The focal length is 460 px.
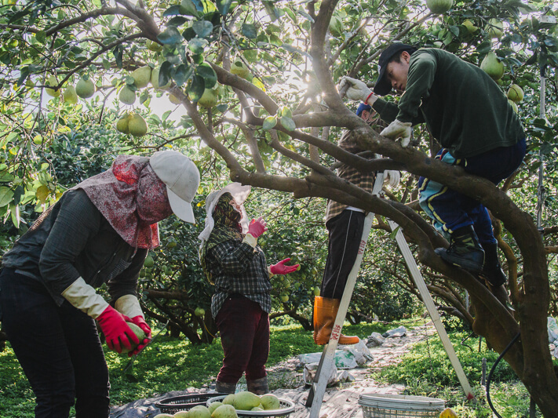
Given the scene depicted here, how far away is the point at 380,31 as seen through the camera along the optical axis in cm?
393

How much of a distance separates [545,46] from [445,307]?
19.0ft

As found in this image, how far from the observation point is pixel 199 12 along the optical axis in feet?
4.66

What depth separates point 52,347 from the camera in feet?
6.35

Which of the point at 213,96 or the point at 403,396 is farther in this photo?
the point at 403,396

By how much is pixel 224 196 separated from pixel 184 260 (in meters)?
4.00

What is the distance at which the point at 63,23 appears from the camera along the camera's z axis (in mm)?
2154

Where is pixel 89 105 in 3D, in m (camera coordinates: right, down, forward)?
(-2.45, -1.34, 5.89)

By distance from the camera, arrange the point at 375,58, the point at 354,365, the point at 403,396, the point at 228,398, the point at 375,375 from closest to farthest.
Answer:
the point at 228,398, the point at 403,396, the point at 375,58, the point at 375,375, the point at 354,365

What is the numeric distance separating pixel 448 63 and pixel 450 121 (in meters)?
0.26

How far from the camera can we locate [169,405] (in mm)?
1863

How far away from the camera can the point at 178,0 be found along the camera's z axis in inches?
99.8

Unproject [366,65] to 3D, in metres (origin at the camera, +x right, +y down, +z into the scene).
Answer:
(0.76, -1.25, 4.00)

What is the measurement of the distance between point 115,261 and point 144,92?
3.60 feet

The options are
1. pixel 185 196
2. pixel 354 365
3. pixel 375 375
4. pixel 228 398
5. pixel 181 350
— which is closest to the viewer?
pixel 228 398

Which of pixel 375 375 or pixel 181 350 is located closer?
pixel 375 375

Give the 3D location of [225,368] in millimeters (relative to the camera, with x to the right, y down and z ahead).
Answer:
(-342, 1018, 2925)

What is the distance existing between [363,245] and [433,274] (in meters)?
4.58

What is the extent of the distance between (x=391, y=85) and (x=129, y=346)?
1.86 m

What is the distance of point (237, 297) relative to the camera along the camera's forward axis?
10.1 feet

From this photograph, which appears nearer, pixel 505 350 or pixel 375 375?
pixel 505 350

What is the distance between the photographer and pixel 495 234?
12.6 feet

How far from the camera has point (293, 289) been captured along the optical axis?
9.79 m
